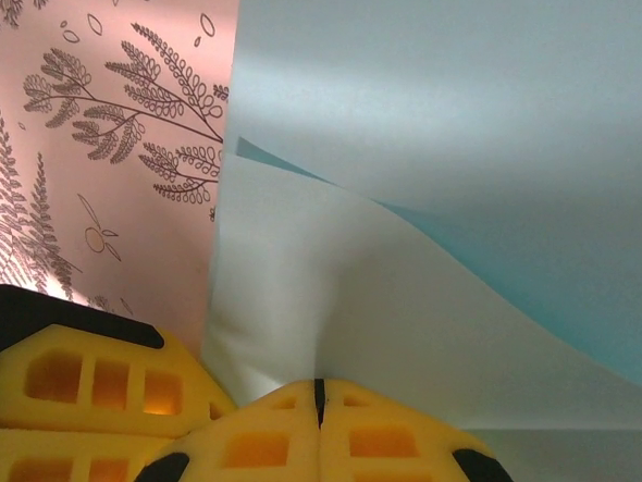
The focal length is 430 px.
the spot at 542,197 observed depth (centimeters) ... 6.1
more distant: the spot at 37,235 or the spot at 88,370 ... spot at 37,235
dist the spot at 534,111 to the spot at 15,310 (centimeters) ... 9.9
